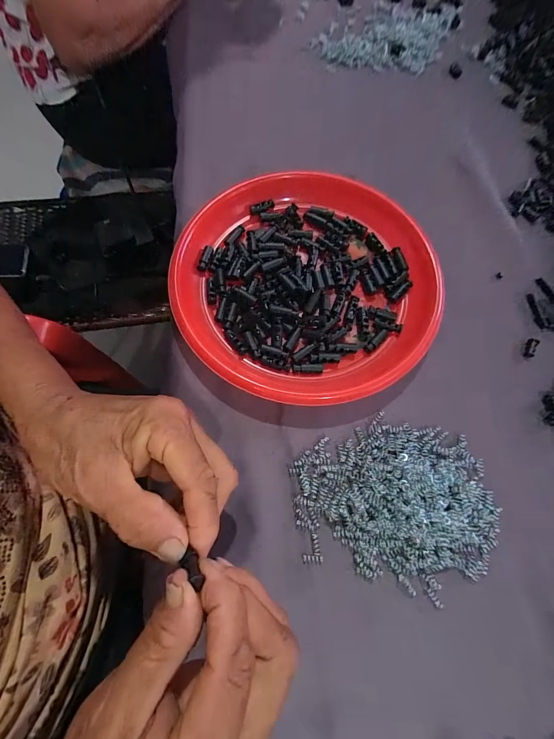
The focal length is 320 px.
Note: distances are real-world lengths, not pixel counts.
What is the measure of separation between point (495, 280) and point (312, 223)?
18.4 centimetres

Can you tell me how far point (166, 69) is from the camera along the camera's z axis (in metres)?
0.447

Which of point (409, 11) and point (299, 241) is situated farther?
point (409, 11)

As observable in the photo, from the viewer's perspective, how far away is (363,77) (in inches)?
17.13

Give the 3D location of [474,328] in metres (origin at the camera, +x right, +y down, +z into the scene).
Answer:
(0.202, -0.041, 0.332)

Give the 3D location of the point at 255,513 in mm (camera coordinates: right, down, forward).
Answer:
(-16, 105, 229)

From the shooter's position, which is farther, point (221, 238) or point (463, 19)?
point (463, 19)

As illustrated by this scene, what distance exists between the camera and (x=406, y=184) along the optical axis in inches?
22.50

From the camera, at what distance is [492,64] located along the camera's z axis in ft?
1.382

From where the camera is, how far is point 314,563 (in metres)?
0.219

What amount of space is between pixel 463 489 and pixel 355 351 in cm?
13.0

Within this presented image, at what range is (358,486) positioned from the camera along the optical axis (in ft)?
0.769

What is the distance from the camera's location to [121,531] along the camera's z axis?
144 mm

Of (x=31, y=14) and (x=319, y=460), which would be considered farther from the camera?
(x=31, y=14)

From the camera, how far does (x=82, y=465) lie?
14.4 centimetres

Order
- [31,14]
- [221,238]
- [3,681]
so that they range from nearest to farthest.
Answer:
[3,681] < [221,238] < [31,14]

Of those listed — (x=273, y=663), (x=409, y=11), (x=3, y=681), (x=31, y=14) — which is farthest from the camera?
(x=409, y=11)

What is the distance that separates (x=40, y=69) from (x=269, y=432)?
646 mm

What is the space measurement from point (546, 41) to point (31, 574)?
0.757 meters

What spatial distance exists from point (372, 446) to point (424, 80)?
1.605ft

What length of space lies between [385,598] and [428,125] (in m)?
0.616

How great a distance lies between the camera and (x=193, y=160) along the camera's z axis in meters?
0.604

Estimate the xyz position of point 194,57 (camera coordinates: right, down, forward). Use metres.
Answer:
(-0.115, -0.427, 0.436)
